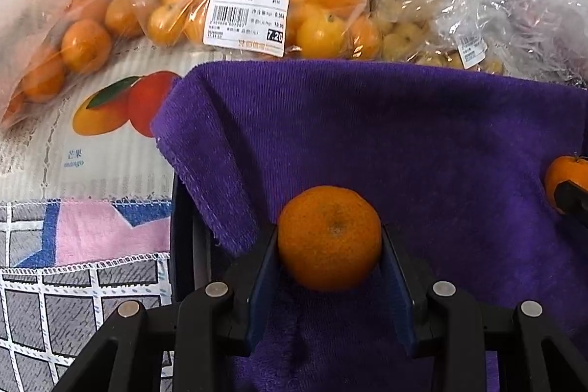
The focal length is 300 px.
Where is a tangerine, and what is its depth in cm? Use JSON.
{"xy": [330, 236], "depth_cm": 9.7}
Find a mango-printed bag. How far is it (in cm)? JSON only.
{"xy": [104, 119], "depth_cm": 14.6}
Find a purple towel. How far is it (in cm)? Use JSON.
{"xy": [408, 129], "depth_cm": 17.1}
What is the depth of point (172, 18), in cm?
16.6
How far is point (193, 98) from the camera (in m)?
0.123
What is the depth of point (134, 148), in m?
0.143
